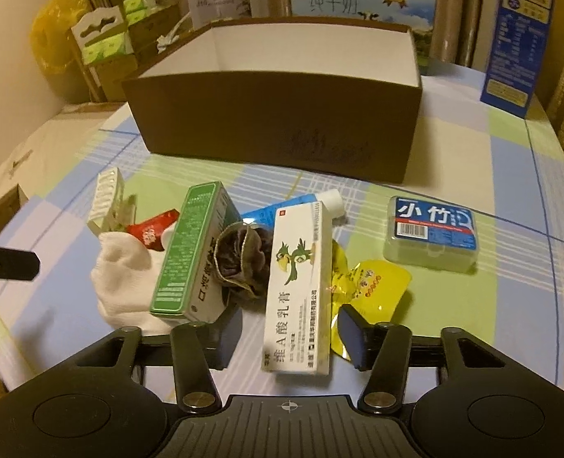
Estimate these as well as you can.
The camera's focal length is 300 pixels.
Which is further off, the spot at (62,112) or the spot at (305,456)?
a. the spot at (305,456) b. the spot at (62,112)

b

what depth is the brown box at (273,133) at
a. 315mm b. 151mm c. 72mm d. 34mm

a

Which is closer to the camera if you compare the spot at (445,199) and the spot at (228,168)?
a. the spot at (228,168) b. the spot at (445,199)

b

